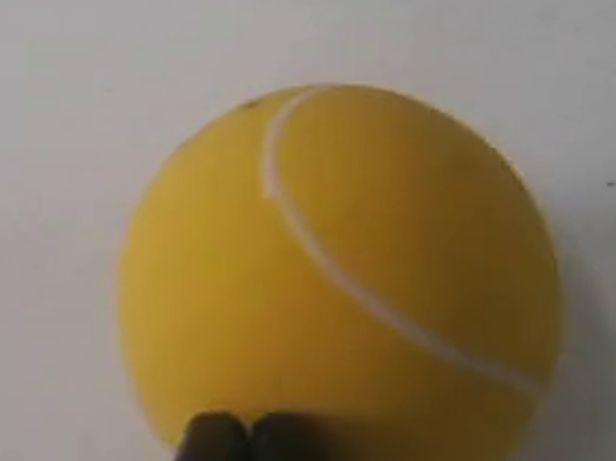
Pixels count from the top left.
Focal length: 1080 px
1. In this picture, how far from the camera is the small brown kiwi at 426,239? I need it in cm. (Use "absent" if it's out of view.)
absent
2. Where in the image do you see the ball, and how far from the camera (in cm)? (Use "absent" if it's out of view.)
341,301, 11.6cm
